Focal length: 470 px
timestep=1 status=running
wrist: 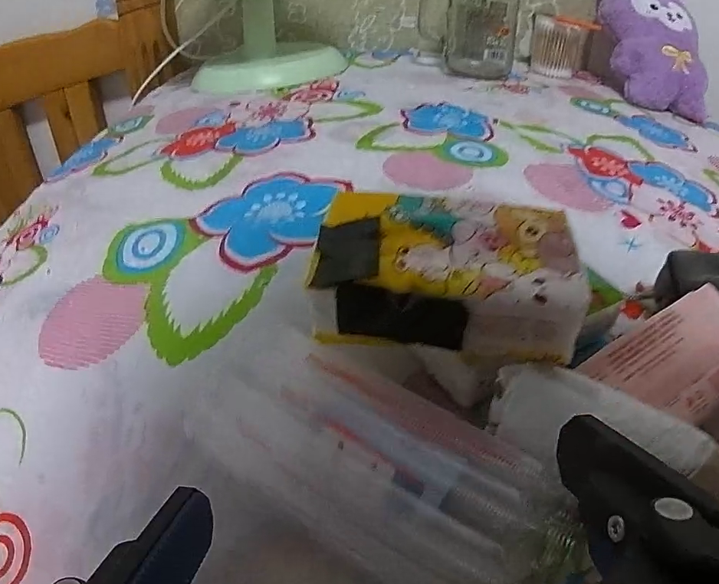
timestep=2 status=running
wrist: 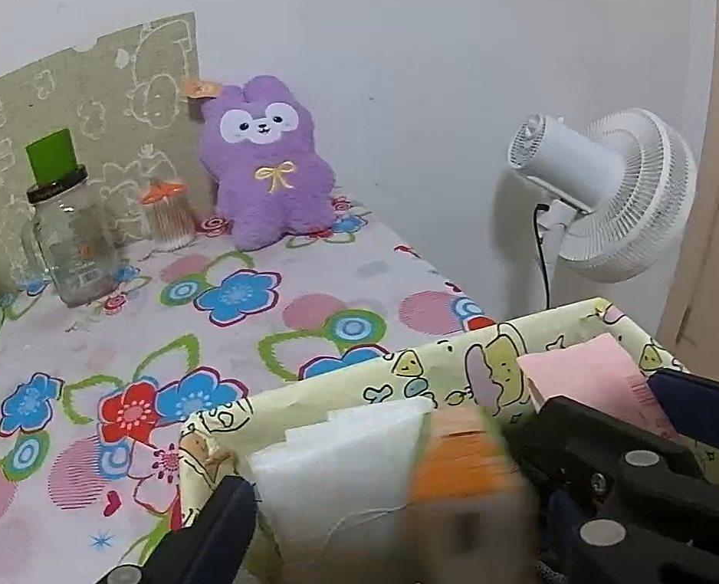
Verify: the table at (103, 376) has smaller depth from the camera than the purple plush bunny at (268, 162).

Yes

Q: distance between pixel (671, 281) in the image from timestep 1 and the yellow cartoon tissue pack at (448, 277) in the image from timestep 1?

10.6 centimetres

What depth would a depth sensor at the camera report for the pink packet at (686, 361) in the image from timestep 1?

12.4 centimetres

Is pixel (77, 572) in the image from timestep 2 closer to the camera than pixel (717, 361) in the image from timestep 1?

No

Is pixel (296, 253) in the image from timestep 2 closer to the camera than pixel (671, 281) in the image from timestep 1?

No

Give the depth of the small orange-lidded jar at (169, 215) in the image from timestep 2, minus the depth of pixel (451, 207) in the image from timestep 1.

38.5 centimetres

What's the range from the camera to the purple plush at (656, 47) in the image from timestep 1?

41.6 centimetres

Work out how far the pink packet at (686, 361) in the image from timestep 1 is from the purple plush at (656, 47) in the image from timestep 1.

48.9 centimetres

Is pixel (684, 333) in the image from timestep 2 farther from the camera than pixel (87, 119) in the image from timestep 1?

Yes

